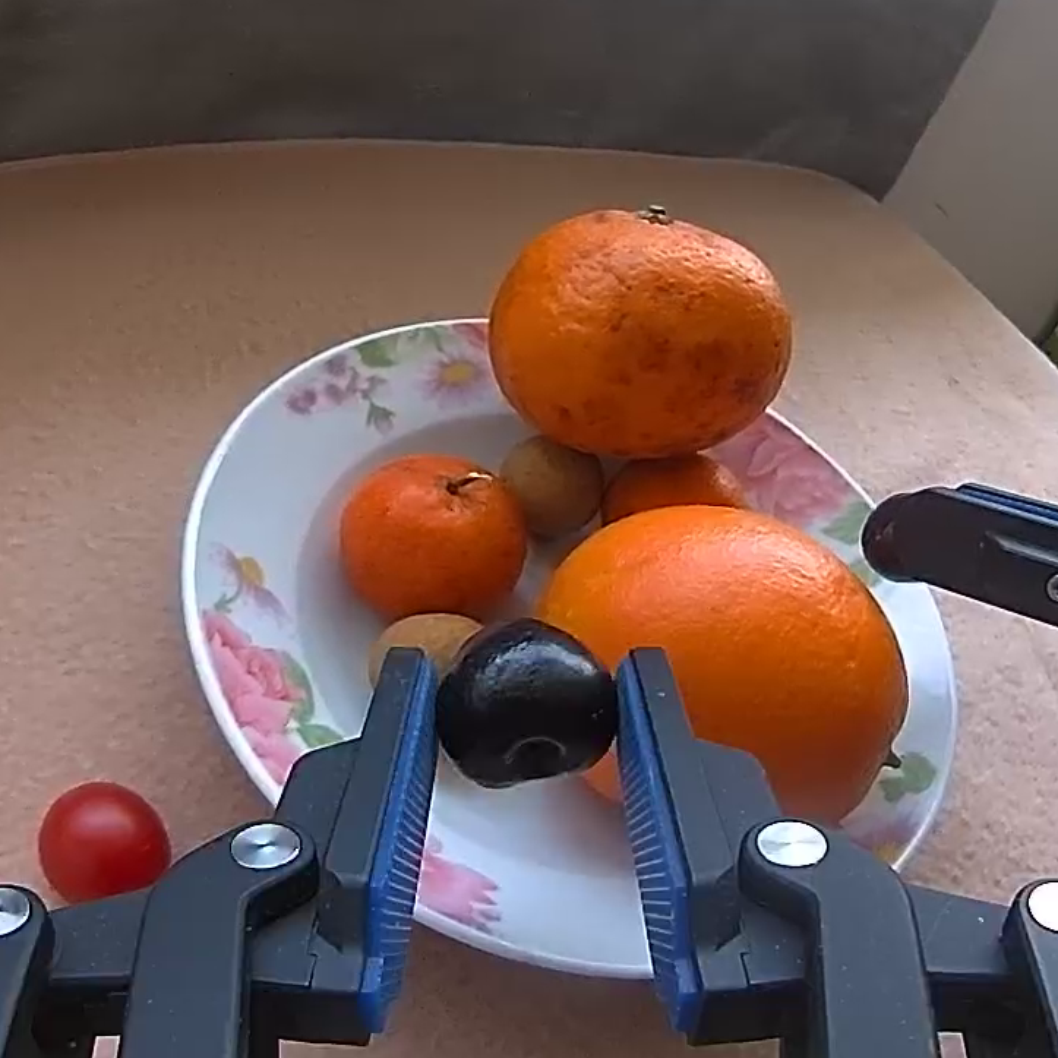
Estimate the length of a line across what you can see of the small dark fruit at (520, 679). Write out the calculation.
Physical size ≈ 2.2 cm
Endpoints: (509, 622), (540, 778)
Apparent size = √((540 − 509)² + (778 − 622)²) = 159 px
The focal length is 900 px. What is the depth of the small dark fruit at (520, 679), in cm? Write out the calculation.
Depth = focal length × physical size ÷ apparent size = 900 × 2.2 ÷ 159 = 12.5 cm
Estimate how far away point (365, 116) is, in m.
0.33
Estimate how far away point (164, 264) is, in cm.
27.3
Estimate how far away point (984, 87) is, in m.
0.48
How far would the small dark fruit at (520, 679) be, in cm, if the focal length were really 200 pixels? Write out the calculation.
Depth = focal length × physical size ÷ apparent size = 200 × 2.2 ÷ 159 = 2.8 cm
